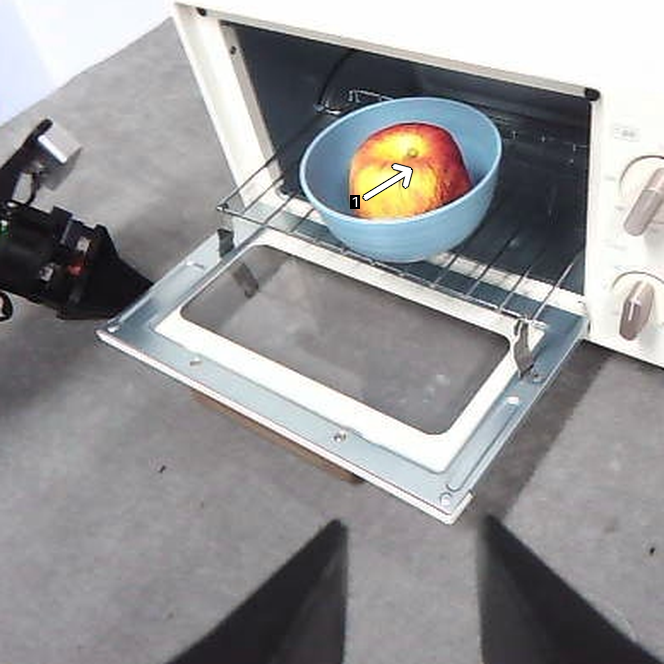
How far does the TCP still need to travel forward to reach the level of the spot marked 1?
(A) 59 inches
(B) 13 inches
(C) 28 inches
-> B
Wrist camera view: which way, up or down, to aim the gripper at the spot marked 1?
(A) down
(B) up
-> B
